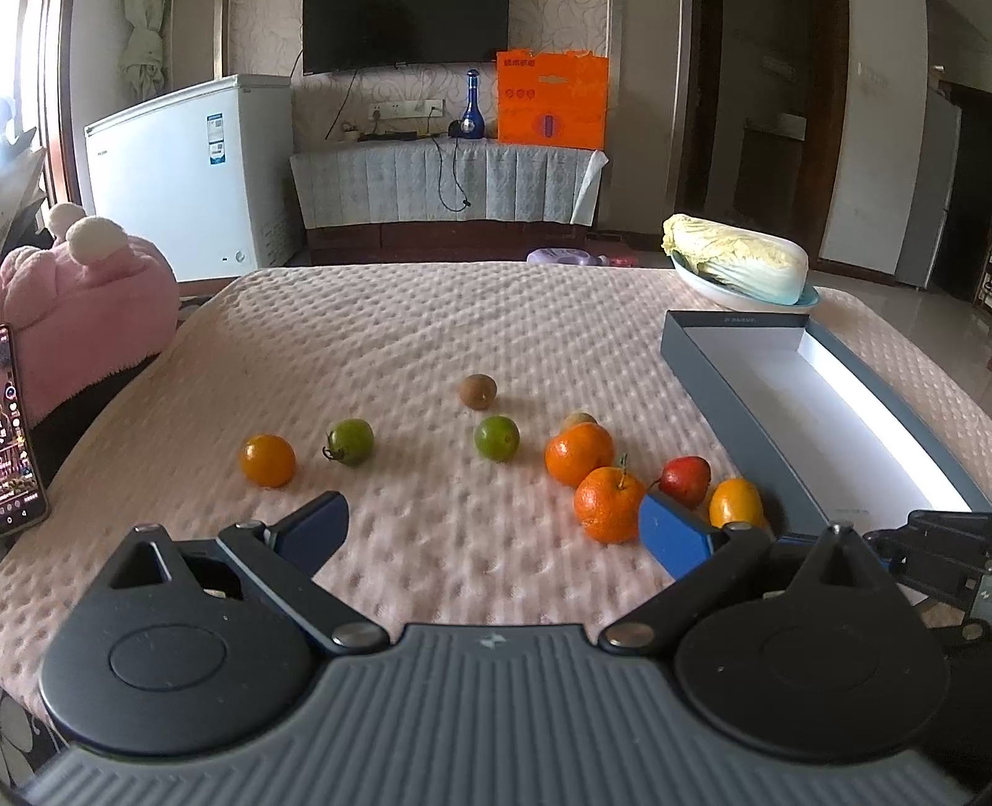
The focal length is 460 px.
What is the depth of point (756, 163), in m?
2.705
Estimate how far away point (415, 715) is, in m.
0.044
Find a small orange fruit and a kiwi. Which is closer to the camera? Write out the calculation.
Small orange fruit: at (583, 449), depth: about 24.7 cm
Kiwi: at (477, 390), depth: about 31.4 cm
Compare the depths: 24.7 < 31.4
Closer: small orange fruit
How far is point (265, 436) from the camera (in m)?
0.252
